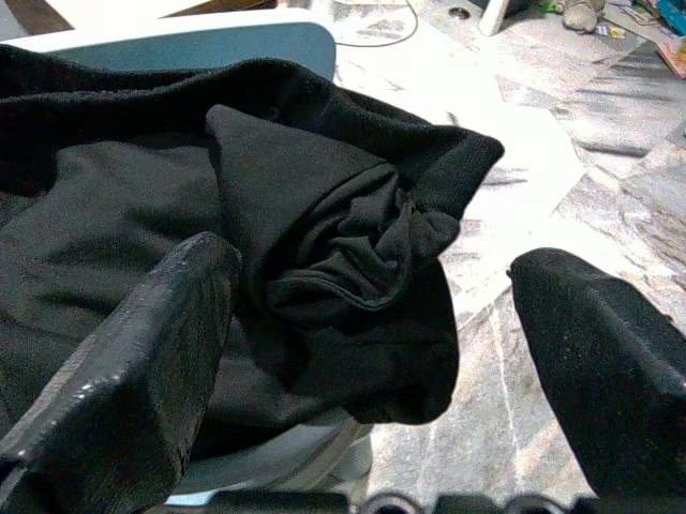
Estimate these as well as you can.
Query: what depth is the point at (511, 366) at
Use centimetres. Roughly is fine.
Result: 88
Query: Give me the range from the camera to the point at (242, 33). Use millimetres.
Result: 389
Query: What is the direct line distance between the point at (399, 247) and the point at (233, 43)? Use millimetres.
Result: 306
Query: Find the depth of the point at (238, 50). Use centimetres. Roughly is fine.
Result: 40
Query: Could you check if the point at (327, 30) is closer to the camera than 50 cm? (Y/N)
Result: Y
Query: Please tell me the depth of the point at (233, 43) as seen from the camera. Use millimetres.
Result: 392
